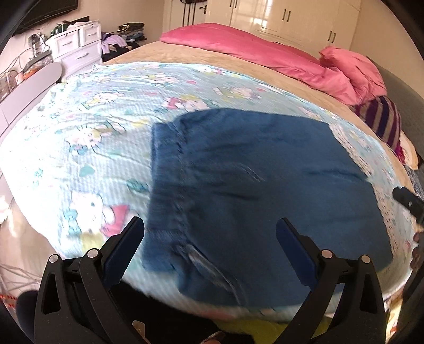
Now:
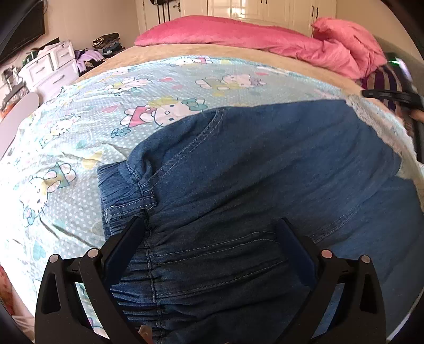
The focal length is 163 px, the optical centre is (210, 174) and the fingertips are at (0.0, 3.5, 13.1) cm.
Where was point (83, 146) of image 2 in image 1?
[130, 113]
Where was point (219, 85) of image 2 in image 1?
[228, 94]
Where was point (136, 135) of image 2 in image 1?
[173, 114]
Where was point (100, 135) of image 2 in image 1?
[145, 109]
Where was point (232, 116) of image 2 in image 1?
[231, 113]
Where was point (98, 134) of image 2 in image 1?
[143, 108]
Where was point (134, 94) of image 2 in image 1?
[168, 88]
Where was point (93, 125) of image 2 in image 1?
[138, 102]
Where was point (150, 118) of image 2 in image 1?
[181, 106]
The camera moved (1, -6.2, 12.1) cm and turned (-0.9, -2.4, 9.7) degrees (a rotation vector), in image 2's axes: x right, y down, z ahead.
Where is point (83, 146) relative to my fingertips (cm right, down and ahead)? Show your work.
Same point in image 1: (130, 113)
Lens distortion: too large to triangulate
Estimated depth ≈ 17.5 cm
Right of the camera ≈ -17.9 cm
Down from the camera ≈ -4.0 cm
Offset = (right, down, depth) − fingertips = (-17.9, -4.0, 17.5) − (0.0, 3.5, 13.1) = (-17.9, -7.5, 4.4) cm
If I closed now, would that point be between the fingertips? no
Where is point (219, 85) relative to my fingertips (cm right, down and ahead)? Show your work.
Same point in image 1: (228, 94)
Lens distortion: too large to triangulate
Estimated depth ≈ 26.5 cm
Right of the camera ≈ 1.7 cm
Down from the camera ≈ -16.1 cm
Offset = (right, down, depth) − fingertips = (1.7, -16.1, 26.5) − (0.0, 3.5, 13.1) = (1.7, -19.6, 13.4) cm
If I closed now, would that point be between the fingertips? no
